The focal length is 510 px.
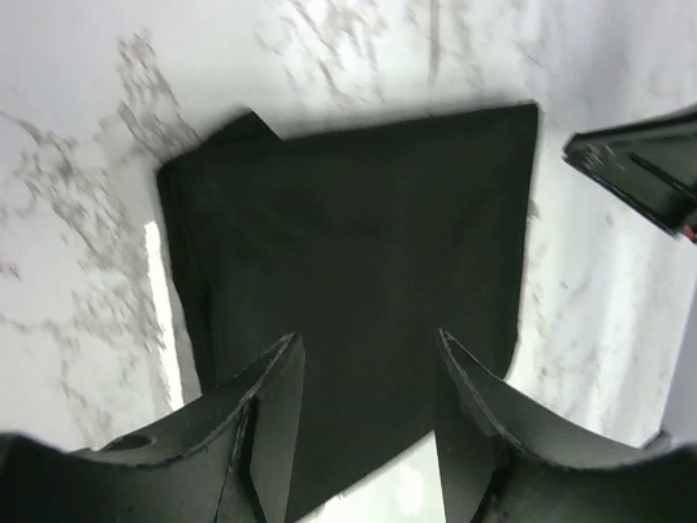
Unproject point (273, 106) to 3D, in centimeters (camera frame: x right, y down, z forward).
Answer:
(-3.3, -6.8, 22.9)

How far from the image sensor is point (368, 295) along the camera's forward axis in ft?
0.91

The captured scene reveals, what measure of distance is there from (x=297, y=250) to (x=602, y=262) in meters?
0.34

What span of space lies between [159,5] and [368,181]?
0.12 metres

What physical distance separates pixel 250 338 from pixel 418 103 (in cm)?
15.4

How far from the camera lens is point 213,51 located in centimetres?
20.7

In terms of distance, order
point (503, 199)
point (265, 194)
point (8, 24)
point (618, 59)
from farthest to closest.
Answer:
1. point (618, 59)
2. point (503, 199)
3. point (265, 194)
4. point (8, 24)

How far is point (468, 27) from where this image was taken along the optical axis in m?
0.29

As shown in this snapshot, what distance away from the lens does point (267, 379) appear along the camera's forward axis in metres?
0.10

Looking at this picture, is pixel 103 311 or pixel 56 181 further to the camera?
pixel 103 311

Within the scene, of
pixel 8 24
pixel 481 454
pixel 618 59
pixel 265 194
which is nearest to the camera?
pixel 481 454

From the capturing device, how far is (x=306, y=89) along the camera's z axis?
0.24 meters

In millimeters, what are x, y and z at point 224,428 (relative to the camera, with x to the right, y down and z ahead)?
(-19, 26, 79)

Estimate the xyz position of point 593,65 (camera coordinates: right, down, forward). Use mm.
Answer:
(181, -145, 372)

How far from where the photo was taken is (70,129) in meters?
0.18

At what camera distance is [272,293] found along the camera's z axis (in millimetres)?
240

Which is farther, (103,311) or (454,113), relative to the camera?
(454,113)

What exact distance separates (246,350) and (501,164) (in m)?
0.19

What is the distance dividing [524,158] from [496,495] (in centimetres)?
29.0

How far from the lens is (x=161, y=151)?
0.20 m

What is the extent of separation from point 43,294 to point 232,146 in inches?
3.60

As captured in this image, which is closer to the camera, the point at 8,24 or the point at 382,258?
the point at 8,24

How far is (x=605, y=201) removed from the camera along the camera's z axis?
1.430 feet
